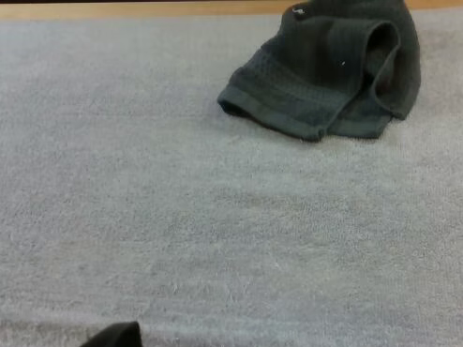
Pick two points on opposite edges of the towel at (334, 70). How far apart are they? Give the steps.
Real span ≈ 17.5 cm
Endpoints: (237, 70), (419, 70)
Span in the image = 419 − 237 = 182 px
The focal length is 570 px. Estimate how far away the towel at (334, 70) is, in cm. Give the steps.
Distance = focal length × real span / span in the image = 570 × 17.5 / 182 = 54.8 cm
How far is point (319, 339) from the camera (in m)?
0.38
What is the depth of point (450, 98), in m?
0.54
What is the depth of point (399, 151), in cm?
49.3
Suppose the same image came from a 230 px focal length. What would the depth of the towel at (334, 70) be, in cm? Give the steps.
Distance = focal length × real span / span in the image = 230 × 17.5 / 182 = 22.1 cm
